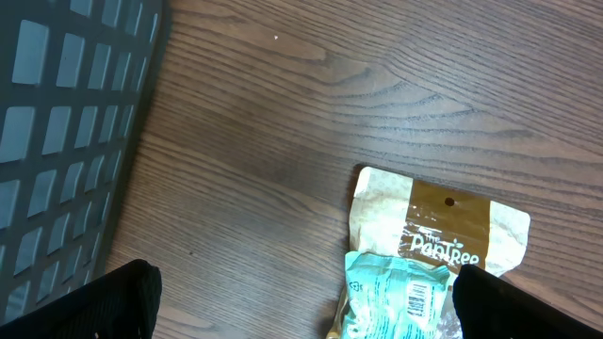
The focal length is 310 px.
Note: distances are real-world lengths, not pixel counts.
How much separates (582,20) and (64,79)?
1.181ft

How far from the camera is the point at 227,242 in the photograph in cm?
29.0

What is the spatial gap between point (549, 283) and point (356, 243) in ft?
0.615

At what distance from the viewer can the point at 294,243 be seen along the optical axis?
28.6 centimetres

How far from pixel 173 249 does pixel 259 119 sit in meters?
0.151

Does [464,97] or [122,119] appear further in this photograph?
[464,97]

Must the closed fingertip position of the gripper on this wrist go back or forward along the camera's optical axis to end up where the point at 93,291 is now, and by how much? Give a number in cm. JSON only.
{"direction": "back", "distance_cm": 2.4}

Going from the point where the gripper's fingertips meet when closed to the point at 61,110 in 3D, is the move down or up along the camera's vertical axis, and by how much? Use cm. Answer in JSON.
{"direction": "up", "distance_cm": 6.5}

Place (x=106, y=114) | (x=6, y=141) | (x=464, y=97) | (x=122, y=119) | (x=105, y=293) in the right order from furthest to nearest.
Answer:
(x=464, y=97) > (x=122, y=119) > (x=106, y=114) > (x=6, y=141) > (x=105, y=293)

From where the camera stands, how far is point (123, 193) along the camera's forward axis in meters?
0.286

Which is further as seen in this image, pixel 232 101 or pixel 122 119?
pixel 232 101

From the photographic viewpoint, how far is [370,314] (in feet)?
0.834

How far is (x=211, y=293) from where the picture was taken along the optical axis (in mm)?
301

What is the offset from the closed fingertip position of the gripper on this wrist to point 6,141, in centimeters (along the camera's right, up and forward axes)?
(-12.8, 4.6, 3.7)

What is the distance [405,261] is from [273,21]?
0.225 metres

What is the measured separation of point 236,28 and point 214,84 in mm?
50

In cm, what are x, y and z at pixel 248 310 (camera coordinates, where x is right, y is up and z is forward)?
(-5.4, -13.8, 30.2)

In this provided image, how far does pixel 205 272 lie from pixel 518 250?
0.279 m

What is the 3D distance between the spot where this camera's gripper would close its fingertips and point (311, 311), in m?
0.227

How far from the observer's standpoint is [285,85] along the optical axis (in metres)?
0.262

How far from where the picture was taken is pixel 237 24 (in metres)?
0.257

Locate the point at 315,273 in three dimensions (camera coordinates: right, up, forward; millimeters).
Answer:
(12, -98, 290)

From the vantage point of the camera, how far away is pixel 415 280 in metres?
0.235

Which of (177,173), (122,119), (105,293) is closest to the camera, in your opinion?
(105,293)

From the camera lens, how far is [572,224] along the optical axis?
26.7 cm

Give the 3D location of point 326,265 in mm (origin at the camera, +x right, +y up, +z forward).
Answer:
(22, -89, 288)
